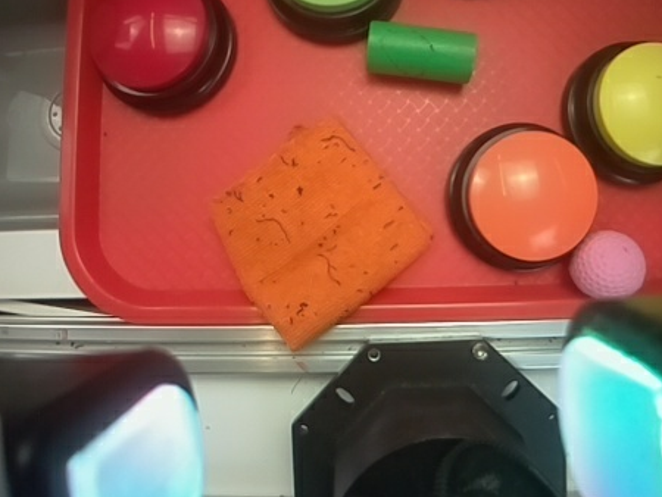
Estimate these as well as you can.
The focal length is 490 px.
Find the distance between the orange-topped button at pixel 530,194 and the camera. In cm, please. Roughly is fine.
27 cm
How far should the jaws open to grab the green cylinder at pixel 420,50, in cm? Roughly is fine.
3 cm
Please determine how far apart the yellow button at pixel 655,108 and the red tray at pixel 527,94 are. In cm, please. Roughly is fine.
7 cm
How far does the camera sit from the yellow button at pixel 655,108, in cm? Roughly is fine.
27 cm
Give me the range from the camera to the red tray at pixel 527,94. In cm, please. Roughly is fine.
30 cm
